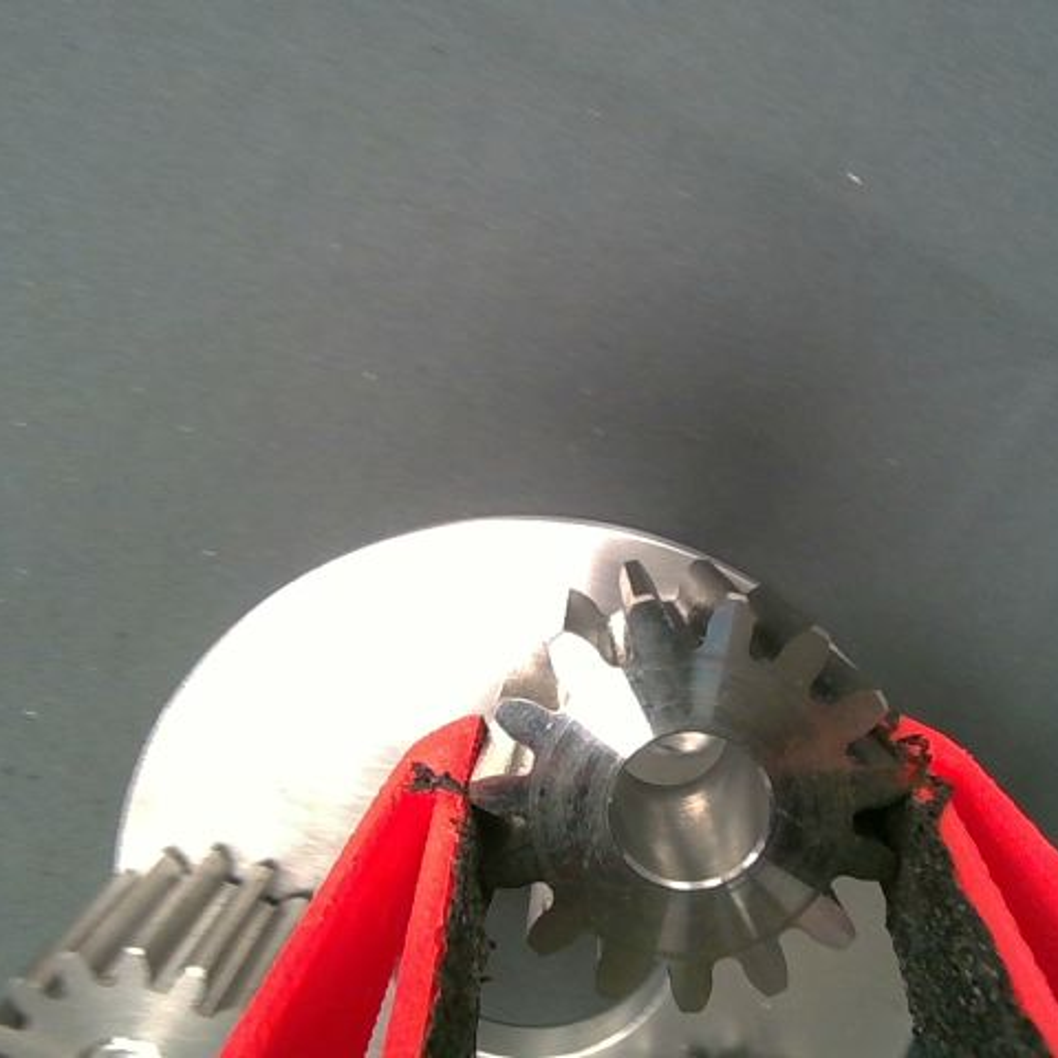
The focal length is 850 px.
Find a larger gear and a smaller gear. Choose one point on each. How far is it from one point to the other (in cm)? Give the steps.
Larger gear: pixel (657, 838), depth: about 7.8 cm
Smaller gear: pixel (153, 975), depth: about 11.2 cm
Gap in the image plane: about 7.3 cm
Depth gap = 11.2 - 7.8 = 3.4 cm
Total distance = sqrt(gap in the image plane^2 + depth gap^2) = sqrt(7.3^2 + 3.4^2) = 8.1 cm
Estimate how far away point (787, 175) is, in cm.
13.3
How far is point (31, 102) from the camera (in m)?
0.12
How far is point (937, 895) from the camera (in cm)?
7.3
